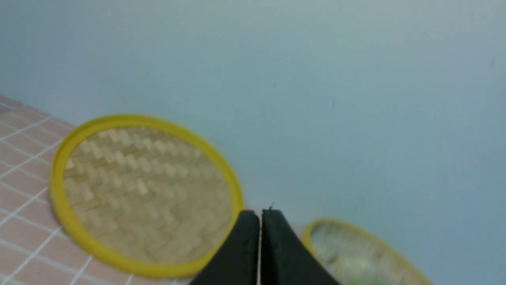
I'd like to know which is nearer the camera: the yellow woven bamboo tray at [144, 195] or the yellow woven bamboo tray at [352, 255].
the yellow woven bamboo tray at [144, 195]
